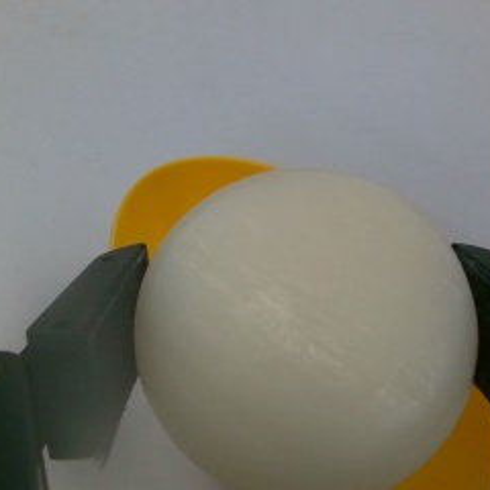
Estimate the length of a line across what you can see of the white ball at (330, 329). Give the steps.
True size ≈ 6.1 cm
Edges: (137, 329), (474, 329)
Size in pixels = 474 − 137 = 337 px
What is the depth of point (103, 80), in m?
0.250
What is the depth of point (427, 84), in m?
0.230
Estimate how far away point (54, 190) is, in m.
0.218
